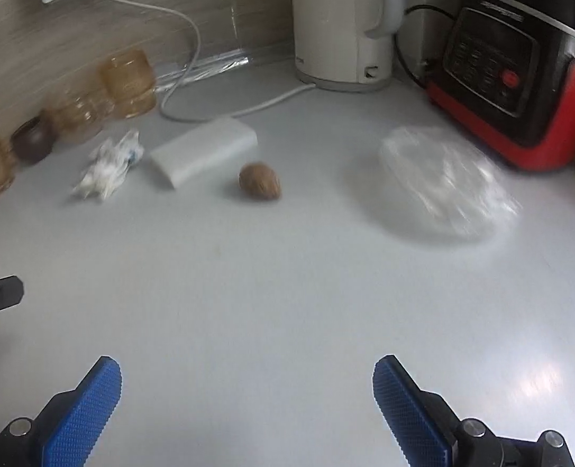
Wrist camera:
Question: How far is the point at (x=494, y=247) from me, looking through this camera, in mm?
Answer: 246

Question: Please determine whether the point at (x=394, y=83) is closer to the camera than the point at (x=292, y=299).
Answer: no

Question: depth of the point at (x=454, y=276)
(Unit: mm)
Answer: 230

Question: I want to know how far the point at (x=21, y=431) is from the camera. (Unit: mm)
Answer: 50

